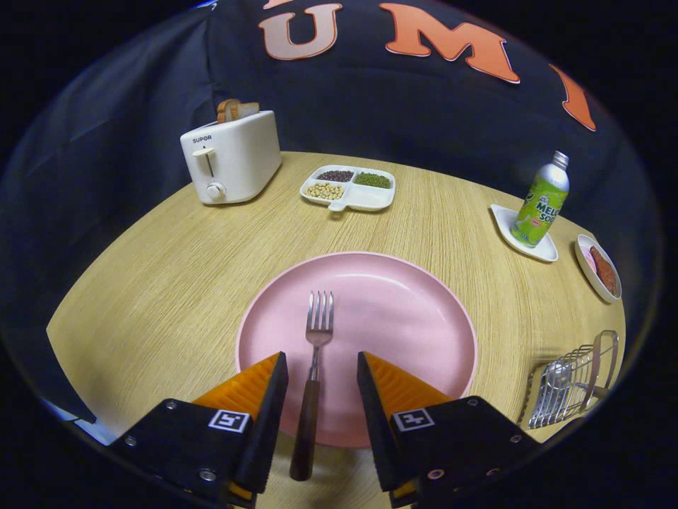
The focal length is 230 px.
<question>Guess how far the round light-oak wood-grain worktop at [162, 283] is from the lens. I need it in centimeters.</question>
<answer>approx. 22.2 cm</answer>
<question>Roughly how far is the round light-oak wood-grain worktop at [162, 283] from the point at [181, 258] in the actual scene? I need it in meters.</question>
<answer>approx. 0.050 m</answer>
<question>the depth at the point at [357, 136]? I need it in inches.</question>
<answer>approx. 23.3 in</answer>
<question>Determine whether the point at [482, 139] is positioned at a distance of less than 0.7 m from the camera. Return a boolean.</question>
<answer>true</answer>
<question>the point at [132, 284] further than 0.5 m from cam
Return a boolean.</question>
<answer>false</answer>
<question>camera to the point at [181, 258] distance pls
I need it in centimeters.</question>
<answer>approx. 25.7 cm</answer>
